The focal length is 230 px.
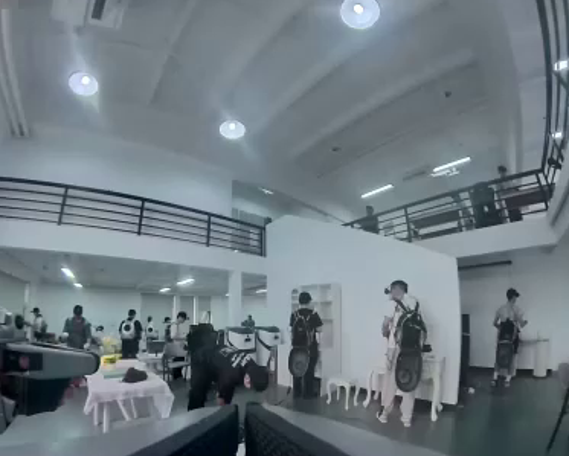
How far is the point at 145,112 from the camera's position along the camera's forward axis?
476.2 cm

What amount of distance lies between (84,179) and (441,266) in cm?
627.0

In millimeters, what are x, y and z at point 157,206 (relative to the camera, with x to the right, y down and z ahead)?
(-2524, -531, 4305)

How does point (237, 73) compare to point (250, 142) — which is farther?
point (250, 142)

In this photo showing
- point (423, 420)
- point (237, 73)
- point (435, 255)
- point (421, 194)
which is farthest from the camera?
point (421, 194)

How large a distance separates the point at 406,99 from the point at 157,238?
6.272 m

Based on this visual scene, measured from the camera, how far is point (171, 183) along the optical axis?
15.570 feet

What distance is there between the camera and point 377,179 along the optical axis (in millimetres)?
7916

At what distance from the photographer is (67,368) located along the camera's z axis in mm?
162

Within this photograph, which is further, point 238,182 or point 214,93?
point 238,182

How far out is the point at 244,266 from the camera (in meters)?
4.973

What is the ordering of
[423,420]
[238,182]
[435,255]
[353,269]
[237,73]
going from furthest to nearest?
[238,182] > [237,73] > [353,269] > [435,255] > [423,420]

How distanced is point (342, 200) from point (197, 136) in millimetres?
5437

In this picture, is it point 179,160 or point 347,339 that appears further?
point 179,160

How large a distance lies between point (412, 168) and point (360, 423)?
24.239ft

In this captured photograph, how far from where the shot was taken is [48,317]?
12.152 feet

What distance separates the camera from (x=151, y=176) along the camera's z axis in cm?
450.4

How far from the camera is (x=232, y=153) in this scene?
607.2 cm

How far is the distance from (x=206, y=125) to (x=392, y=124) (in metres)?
4.714

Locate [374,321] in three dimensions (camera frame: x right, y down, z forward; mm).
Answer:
(1514, 1441, 3493)

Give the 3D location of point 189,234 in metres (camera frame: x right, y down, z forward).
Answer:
(-1.952, 0.072, 4.565)

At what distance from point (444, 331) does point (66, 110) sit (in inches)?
319.76

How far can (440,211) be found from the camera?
16.137ft
